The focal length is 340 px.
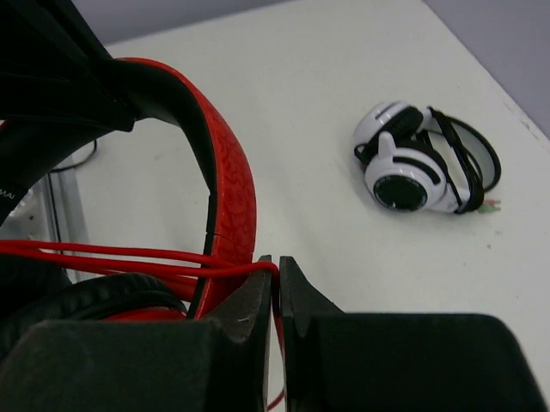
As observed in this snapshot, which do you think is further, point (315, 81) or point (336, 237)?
point (315, 81)

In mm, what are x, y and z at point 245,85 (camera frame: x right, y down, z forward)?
(-56, -203, 554)

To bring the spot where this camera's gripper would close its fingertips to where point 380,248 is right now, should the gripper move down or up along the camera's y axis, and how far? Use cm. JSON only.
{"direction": "down", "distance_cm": 2.9}

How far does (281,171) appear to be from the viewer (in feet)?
1.598

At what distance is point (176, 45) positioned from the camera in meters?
0.588

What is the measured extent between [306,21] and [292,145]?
0.931ft

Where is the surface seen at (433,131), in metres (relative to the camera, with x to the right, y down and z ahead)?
(0.228, -0.114, 0.497)

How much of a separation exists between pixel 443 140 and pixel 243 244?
0.461m

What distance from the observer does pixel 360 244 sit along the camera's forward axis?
0.444 m

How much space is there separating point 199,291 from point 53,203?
440 millimetres

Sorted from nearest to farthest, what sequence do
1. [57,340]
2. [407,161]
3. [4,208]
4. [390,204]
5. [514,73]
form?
1. [57,340]
2. [4,208]
3. [407,161]
4. [390,204]
5. [514,73]

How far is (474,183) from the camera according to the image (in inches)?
16.53

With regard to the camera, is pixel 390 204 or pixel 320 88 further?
pixel 320 88

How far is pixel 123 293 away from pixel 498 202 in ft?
1.686

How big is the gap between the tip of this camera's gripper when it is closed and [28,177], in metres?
0.149

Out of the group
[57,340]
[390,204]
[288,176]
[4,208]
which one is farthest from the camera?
[288,176]

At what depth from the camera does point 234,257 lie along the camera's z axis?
0.399 ft

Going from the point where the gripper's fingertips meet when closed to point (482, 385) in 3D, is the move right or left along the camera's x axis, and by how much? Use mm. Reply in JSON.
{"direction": "right", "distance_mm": 20}

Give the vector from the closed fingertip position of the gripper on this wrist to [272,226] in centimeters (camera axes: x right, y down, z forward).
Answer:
(-0.7, 0.0, 30.2)

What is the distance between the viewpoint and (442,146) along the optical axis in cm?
49.4

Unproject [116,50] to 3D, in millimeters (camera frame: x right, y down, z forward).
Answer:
(-282, -275, 580)

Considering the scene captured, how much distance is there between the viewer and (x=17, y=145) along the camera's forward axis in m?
0.173

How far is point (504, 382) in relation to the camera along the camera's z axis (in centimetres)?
3.1

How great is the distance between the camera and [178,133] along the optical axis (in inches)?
20.05

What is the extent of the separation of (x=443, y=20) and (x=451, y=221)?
423 mm

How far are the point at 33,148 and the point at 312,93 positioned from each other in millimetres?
446
